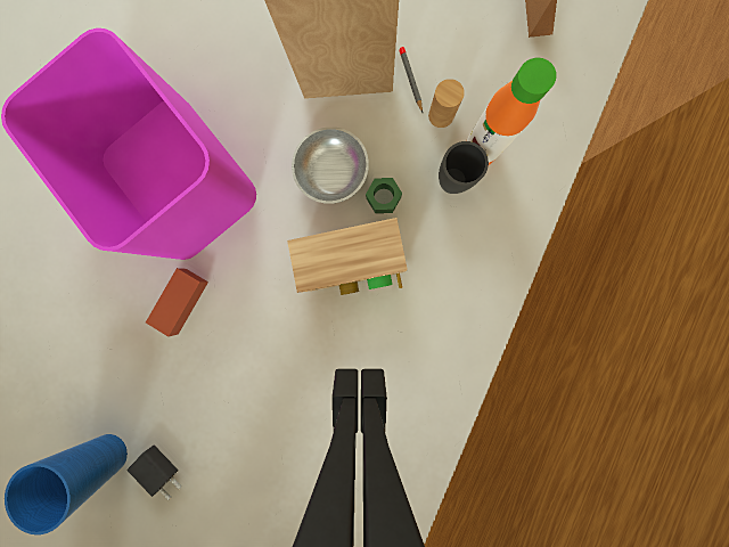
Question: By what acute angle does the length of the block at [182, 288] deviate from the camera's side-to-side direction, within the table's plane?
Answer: 60°

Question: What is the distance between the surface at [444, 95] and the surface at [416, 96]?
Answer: 52 mm

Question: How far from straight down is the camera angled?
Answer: 3°

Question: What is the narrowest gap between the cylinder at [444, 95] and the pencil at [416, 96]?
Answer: 8 mm

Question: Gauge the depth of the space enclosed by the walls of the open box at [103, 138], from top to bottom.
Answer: 104 mm

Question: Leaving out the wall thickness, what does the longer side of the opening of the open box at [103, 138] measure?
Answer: 185 mm

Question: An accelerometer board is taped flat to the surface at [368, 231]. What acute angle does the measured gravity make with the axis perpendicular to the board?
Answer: 0°

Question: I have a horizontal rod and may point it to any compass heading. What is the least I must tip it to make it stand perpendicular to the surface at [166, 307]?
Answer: 90°

